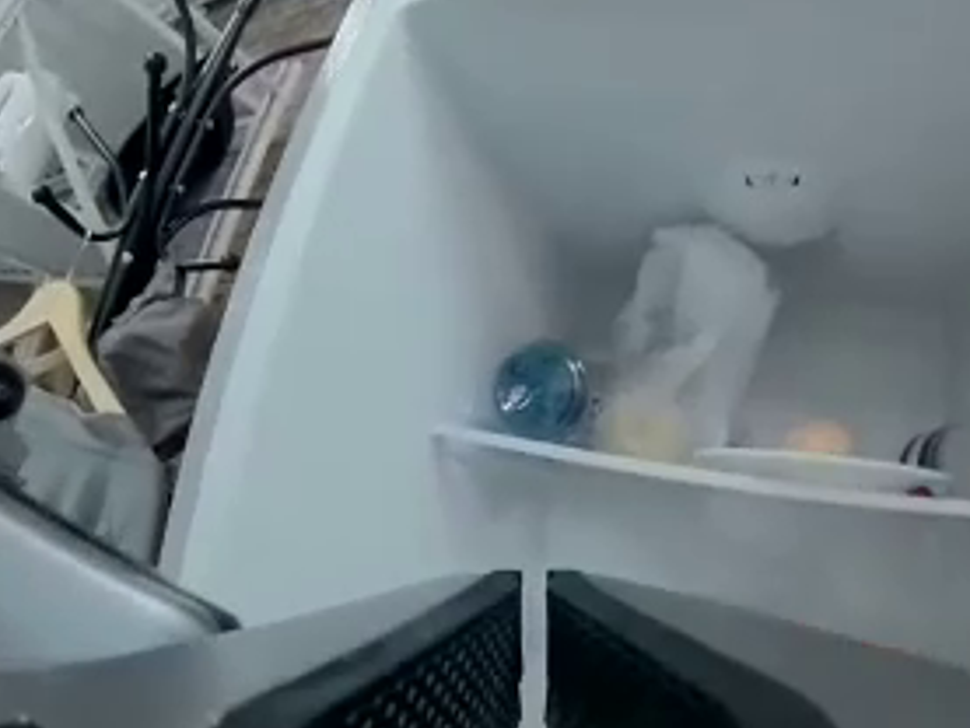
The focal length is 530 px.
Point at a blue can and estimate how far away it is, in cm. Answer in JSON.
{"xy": [544, 386], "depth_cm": 35.3}
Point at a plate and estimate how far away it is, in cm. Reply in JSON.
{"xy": [754, 467], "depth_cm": 27.9}
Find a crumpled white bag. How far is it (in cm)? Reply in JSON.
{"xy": [691, 323], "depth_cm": 39.4}
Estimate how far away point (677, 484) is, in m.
0.54
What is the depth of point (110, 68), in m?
0.99
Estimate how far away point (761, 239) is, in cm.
39.9
